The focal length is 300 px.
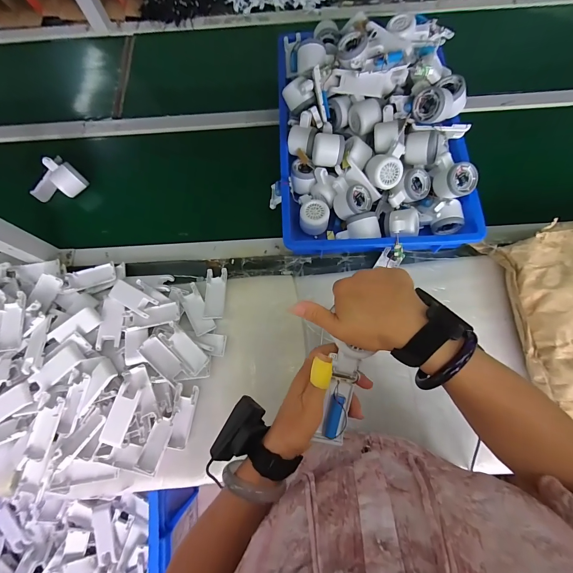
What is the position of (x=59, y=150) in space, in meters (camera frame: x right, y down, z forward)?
(-0.529, -0.317, 0.708)

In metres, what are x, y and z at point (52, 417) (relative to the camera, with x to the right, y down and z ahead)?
(-0.375, 0.211, 0.482)

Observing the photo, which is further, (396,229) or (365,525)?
(396,229)

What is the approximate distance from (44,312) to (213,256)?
31.9 centimetres

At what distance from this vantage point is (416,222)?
566mm

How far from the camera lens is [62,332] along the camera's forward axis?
0.535m

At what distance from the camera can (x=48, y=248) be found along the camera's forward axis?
2.004 feet

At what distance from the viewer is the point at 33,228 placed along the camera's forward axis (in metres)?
0.665

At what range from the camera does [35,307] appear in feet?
1.771

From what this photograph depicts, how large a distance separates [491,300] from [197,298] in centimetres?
55.7

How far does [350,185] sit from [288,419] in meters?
0.434

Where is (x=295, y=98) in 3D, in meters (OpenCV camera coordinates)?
(0.020, -0.384, 0.612)

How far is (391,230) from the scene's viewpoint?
1.813ft

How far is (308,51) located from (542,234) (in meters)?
0.561

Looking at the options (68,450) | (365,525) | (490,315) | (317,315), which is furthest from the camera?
(490,315)

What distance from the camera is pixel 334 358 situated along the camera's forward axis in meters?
0.348

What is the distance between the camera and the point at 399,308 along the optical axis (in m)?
0.271

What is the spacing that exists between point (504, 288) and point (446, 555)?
0.478 meters

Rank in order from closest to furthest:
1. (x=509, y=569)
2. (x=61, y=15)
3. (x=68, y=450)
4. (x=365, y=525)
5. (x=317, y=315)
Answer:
(x=509, y=569), (x=365, y=525), (x=317, y=315), (x=68, y=450), (x=61, y=15)

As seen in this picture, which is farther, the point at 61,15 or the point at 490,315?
the point at 61,15

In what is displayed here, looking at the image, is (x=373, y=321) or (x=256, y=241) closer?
(x=373, y=321)

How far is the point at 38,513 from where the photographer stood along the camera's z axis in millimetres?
605

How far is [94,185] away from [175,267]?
0.319 metres
